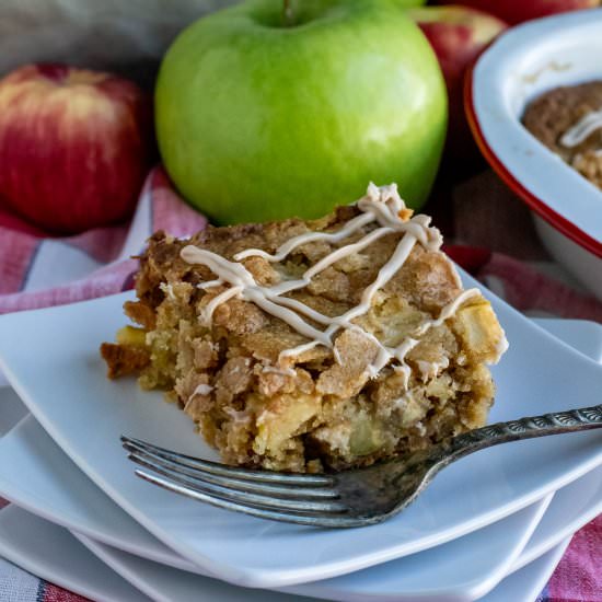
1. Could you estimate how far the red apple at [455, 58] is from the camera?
54.2 centimetres
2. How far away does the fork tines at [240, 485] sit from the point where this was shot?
32.3 centimetres
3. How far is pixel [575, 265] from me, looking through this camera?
45.7 centimetres
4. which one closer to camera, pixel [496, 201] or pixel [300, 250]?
pixel [300, 250]
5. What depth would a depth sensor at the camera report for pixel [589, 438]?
34.6 centimetres
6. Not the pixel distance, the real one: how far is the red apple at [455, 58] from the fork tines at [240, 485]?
26.5 centimetres
